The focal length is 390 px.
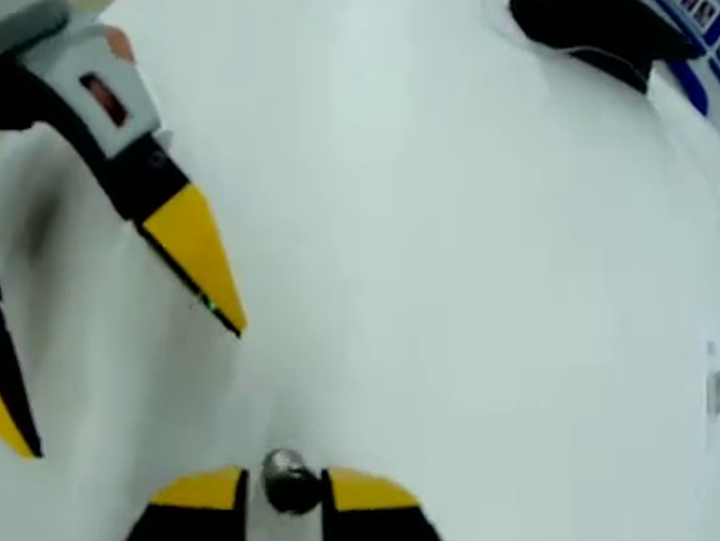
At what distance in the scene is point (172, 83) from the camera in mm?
201

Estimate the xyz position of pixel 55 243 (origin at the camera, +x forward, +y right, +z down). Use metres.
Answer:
(0.148, -0.149, -0.016)

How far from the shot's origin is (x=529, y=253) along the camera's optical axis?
209 millimetres

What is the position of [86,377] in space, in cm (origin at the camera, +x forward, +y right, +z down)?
(13.1, -11.6, 4.6)

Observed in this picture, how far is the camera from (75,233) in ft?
0.50

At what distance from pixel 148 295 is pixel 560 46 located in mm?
440

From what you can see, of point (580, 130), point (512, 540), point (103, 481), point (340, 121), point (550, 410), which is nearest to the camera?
point (103, 481)

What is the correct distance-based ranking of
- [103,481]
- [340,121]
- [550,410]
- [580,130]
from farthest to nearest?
1. [580,130]
2. [340,121]
3. [550,410]
4. [103,481]

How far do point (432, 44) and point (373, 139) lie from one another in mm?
133

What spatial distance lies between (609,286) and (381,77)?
0.20 meters

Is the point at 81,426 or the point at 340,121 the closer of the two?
the point at 81,426

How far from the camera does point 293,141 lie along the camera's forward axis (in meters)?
0.20

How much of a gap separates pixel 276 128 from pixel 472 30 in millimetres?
235

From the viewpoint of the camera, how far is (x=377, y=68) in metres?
0.24

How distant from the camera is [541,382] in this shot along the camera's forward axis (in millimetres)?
181

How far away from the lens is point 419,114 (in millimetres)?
231

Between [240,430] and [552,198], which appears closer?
[240,430]

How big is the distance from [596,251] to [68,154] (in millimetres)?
336

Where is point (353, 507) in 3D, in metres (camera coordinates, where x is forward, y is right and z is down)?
(0.078, 0.001, 0.055)

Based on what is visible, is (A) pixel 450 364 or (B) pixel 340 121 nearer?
(A) pixel 450 364

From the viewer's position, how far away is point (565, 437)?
0.17m

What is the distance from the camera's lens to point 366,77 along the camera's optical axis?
9.22 inches

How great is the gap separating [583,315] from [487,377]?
8.4cm
